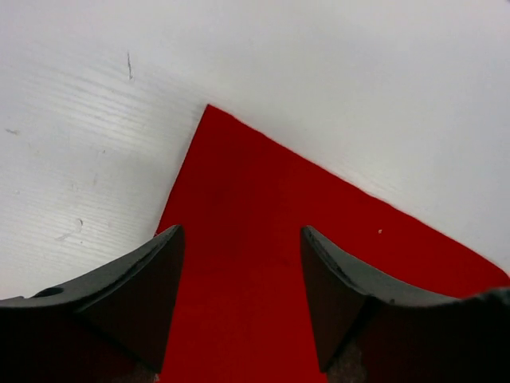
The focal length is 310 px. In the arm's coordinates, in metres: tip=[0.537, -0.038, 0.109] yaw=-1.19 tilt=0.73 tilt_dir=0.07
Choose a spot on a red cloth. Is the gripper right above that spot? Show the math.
Red cloth: at (245, 193)
Going straight down, the gripper lands at: (215, 193)
Offset right in the image ≈ 0.023 m
Offset up in the image ≈ -0.002 m
Image right, in the arm's axes = (cos(yaw), sin(yaw)) = (cos(-1.19), sin(-1.19)) = (0.372, -0.928)
Image up, in the arm's axes = (-sin(yaw), cos(yaw)) = (0.928, 0.372)
Move = offset right × image right + offset up × image up = 0.023 × (0.372, -0.928) + (-0.002) × (0.928, 0.372) = (0.007, -0.022) m
Goal = tip + move = (0.537, -0.038) + (0.007, -0.022) = (0.544, -0.060) m
Distance to move = √(0.007² + (-0.022)²) = 0.023 m
Lined up (within 0.02 m)? 0.023 ≥ 0.02, so no
